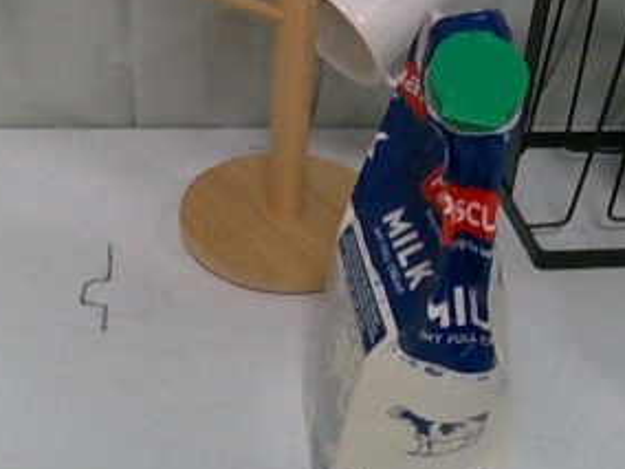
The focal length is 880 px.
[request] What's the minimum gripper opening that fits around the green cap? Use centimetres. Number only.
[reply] 2.9
